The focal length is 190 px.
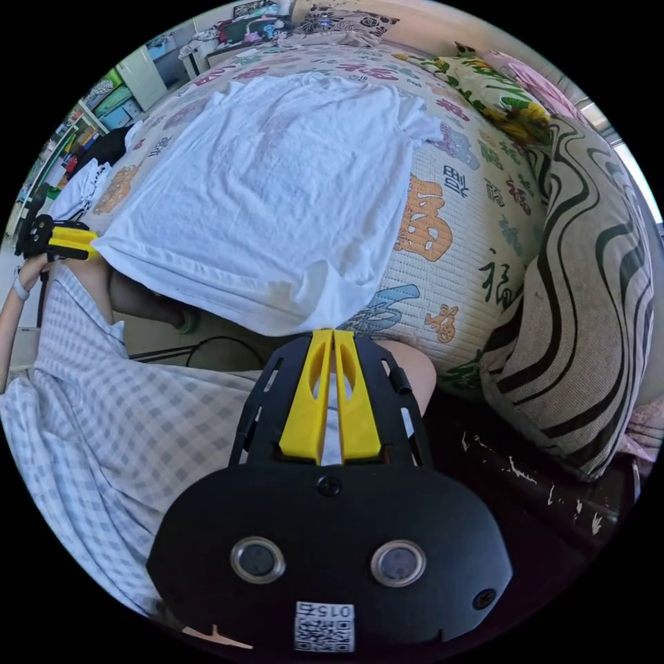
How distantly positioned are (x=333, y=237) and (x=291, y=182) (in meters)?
0.142

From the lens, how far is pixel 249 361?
85.6cm

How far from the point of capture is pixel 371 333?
31.8 centimetres

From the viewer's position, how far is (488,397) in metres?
0.305

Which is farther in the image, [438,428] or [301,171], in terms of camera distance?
[438,428]

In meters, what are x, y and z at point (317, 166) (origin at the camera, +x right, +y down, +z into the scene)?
(-0.031, -0.322, 0.285)

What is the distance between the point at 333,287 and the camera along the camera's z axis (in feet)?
0.960

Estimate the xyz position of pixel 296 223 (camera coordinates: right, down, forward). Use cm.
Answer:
(-6.1, -18.5, 28.5)

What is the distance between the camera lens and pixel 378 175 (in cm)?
29.3

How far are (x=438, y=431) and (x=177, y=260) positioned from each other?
62.9 cm

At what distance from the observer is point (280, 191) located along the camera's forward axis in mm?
282

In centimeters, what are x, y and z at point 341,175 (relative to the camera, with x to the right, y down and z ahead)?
(1.5, -29.9, 28.9)

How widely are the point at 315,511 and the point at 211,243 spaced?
1.249ft

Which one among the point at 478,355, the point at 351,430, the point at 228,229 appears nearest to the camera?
the point at 351,430

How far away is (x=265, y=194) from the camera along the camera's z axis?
280 mm

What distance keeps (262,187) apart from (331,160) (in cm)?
14.4

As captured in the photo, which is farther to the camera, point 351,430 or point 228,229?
point 228,229

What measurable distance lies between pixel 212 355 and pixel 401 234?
0.918 m

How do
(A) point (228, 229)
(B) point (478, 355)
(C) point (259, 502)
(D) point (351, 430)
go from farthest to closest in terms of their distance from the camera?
(B) point (478, 355)
(A) point (228, 229)
(D) point (351, 430)
(C) point (259, 502)

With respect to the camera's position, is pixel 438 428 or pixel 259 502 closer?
pixel 259 502

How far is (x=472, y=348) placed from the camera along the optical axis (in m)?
0.330

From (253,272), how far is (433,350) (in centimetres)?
34.0

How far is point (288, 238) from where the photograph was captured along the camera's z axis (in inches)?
11.23
